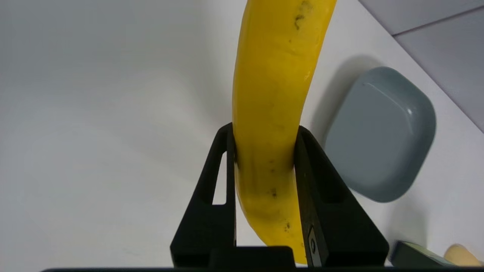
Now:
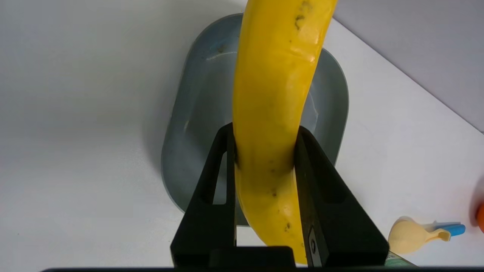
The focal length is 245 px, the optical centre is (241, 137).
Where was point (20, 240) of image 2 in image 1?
hidden
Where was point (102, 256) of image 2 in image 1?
hidden
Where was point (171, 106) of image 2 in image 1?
[327, 111]
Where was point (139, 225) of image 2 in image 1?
hidden
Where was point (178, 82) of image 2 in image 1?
[334, 98]
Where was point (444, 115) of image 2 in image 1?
out of view
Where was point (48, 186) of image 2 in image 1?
hidden
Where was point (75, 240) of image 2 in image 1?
hidden
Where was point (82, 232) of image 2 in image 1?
hidden
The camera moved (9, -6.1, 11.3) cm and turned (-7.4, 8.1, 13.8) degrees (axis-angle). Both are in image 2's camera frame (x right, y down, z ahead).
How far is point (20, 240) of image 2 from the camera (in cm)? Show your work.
Same point in image 1: hidden, so can't triangulate
Depth ≈ 13.5 cm
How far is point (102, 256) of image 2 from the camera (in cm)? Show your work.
Same point in image 1: hidden, so can't triangulate
Depth ≈ 15.4 cm
